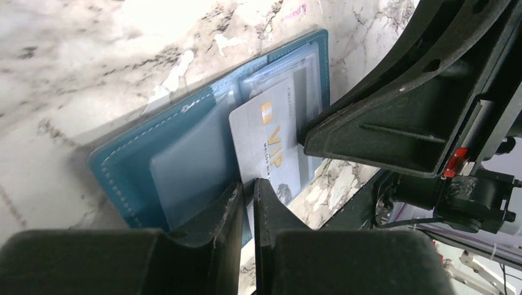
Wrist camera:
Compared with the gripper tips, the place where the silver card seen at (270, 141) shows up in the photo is higher.
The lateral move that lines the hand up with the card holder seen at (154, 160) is 3.8 cm left.
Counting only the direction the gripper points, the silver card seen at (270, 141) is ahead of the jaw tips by 2.4 cm.
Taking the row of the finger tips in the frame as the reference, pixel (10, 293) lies below it.
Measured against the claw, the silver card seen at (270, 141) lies right.
